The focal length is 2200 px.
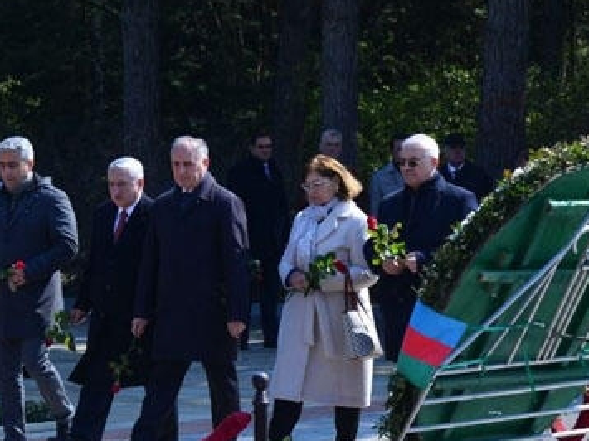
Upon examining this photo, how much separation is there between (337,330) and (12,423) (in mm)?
2280

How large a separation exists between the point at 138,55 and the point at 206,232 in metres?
17.5

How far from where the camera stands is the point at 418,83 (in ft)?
106

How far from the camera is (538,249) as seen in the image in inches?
390

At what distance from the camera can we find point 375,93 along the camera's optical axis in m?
32.6

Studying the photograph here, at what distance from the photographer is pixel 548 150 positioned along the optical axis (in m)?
9.94

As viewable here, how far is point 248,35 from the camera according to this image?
3636 centimetres

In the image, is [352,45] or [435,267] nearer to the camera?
[435,267]

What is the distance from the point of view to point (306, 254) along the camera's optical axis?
12285 mm

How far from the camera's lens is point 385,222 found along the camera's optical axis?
1391 centimetres

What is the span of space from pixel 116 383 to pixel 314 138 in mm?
18921

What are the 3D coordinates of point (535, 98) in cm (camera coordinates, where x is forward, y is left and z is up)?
(2854, -313, 159)

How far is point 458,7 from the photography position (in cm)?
3592

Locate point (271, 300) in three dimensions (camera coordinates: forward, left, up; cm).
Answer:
(2089, 22, -76)

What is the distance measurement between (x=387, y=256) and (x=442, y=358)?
2176mm

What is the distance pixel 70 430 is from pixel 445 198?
8.47 feet

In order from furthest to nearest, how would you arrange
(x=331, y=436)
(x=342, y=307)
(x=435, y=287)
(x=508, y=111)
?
(x=508, y=111) → (x=331, y=436) → (x=342, y=307) → (x=435, y=287)

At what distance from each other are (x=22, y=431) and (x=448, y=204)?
290 cm

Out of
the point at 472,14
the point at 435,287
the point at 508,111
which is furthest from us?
the point at 472,14

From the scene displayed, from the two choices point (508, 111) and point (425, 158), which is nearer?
point (425, 158)

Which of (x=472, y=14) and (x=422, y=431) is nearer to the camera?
(x=422, y=431)

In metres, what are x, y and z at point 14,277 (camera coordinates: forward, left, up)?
(12.96, 1.64, -0.33)

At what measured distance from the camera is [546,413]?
10043mm
